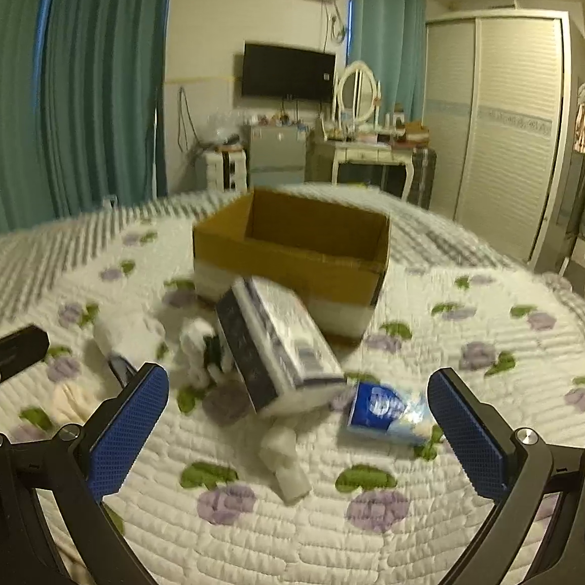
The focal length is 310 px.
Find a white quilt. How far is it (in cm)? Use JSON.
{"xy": [211, 525], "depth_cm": 16.5}
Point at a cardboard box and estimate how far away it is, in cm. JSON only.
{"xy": [340, 241], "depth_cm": 48.3}
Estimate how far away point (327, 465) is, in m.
0.217
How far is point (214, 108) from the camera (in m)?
1.919
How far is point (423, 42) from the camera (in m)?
2.129
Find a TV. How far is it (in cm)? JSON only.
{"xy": [275, 72], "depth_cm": 190.2}
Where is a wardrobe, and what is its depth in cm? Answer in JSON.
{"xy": [506, 74], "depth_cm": 157.5}
